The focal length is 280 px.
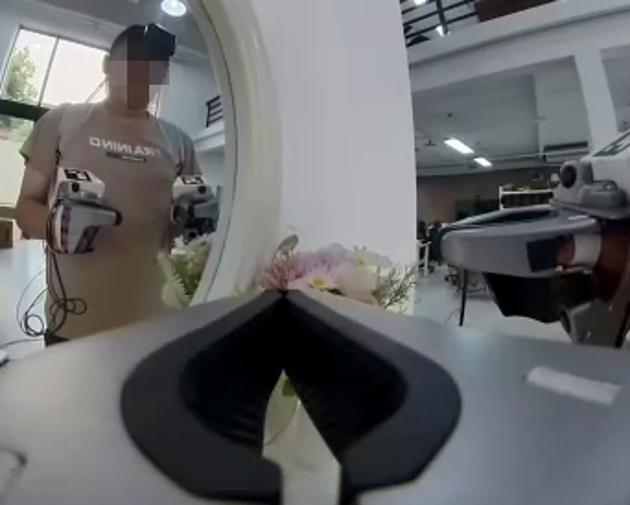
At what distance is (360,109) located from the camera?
49.8cm

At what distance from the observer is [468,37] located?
183.5cm

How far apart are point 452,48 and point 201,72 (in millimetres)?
2704

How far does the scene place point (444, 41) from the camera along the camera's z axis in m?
1.981

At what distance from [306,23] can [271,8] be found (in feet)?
0.278

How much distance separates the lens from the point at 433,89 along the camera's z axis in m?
2.320

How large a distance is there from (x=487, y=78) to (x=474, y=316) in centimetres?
280.3

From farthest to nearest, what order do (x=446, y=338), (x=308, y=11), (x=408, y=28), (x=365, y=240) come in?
(x=408, y=28) → (x=365, y=240) → (x=308, y=11) → (x=446, y=338)

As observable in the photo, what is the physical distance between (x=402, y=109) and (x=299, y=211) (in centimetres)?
54.7

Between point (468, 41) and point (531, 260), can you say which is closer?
point (531, 260)

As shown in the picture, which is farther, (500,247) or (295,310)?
(500,247)

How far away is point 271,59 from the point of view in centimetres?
29.7

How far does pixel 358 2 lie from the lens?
48.0 centimetres

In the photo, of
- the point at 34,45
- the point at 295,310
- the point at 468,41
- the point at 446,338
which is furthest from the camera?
the point at 468,41

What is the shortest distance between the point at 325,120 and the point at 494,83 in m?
2.764

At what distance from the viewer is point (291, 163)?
35.4 cm

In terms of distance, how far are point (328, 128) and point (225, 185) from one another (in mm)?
212

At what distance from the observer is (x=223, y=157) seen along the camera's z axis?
292 mm

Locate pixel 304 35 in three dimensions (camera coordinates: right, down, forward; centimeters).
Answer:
(-0.8, -33.0, 34.3)

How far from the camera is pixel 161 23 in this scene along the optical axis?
205 millimetres

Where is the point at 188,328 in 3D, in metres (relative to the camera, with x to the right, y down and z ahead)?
(-0.036, 0.024, 0.080)

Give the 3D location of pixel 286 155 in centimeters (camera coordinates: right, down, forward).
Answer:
(-3.6, -12.4, 34.3)

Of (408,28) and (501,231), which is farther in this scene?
(408,28)
